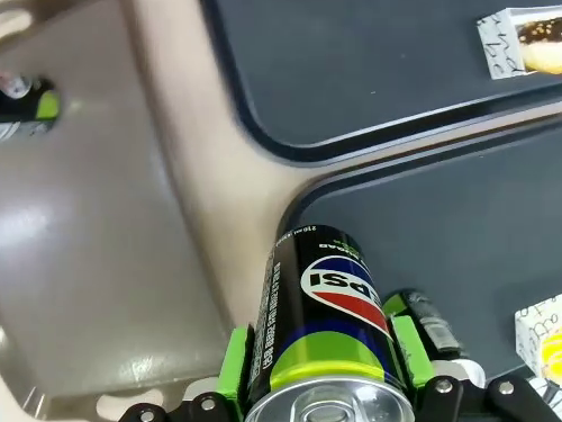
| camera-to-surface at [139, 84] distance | 30 cm |
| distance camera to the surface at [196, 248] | 33 cm |
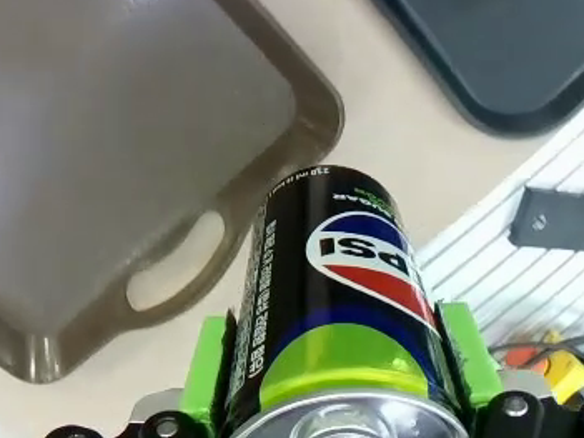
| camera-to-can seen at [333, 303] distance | 13 cm |
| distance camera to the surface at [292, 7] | 31 cm |
